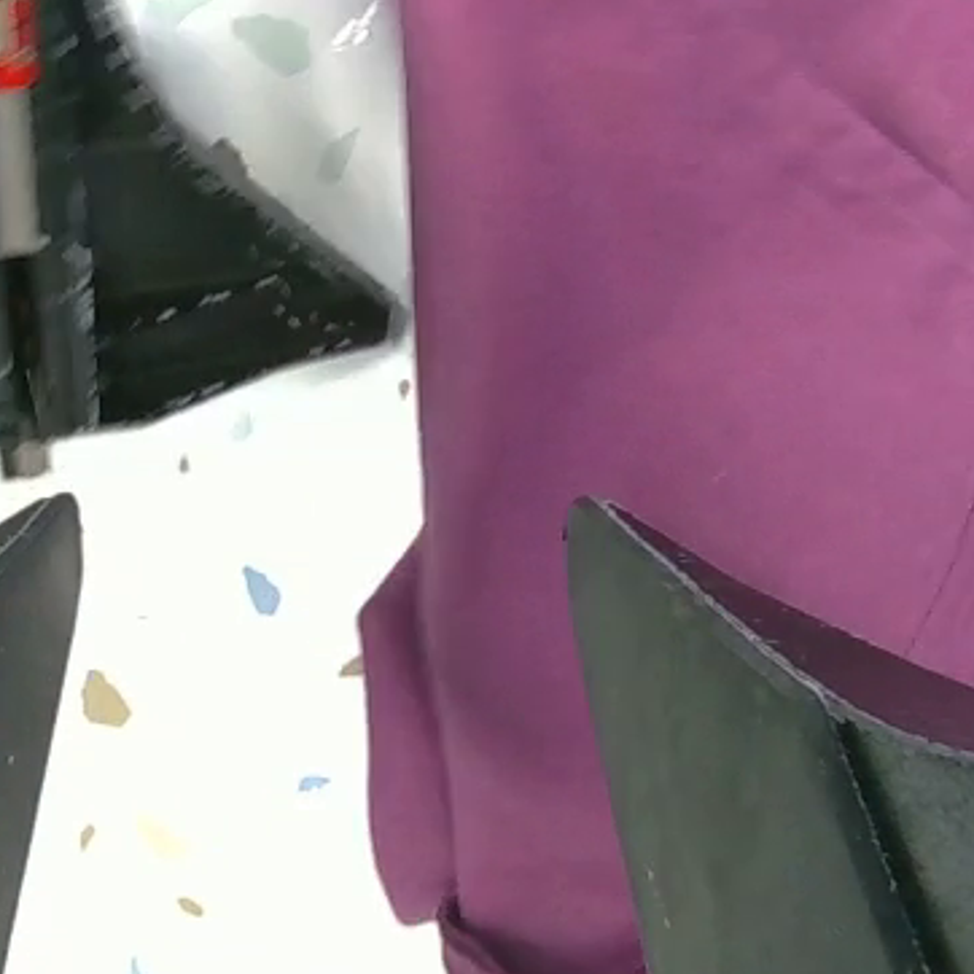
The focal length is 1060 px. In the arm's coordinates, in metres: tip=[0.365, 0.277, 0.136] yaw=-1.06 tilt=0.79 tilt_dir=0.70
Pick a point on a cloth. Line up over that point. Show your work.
Cloth: at (784, 22)
Going straight down, the gripper lands at: (418, 415)
Offset right in the image ≈ 0.072 m
Offset up in the image ≈ 0.079 m
Image right, in the arm's axes = (cos(yaw), sin(yaw)) = (cos(-1.06), sin(-1.06)) = (0.489, -0.872)
Image up, in the arm's axes = (-sin(yaw), cos(yaw)) = (0.872, 0.489)
Move = offset right * image right + offset up * image up = 0.072 * (0.489, -0.872) + 0.079 * (0.872, 0.489) = (0.104, -0.024) m
Target = tip + move = (0.365, 0.277) + (0.104, -0.024) = (0.469, 0.253) m
Length of the move = sqrt(0.104^2 + (-0.024)^2) = 0.107 m
Lined up before the move (within 0.02 m)? 0.107 >= 0.02, so no
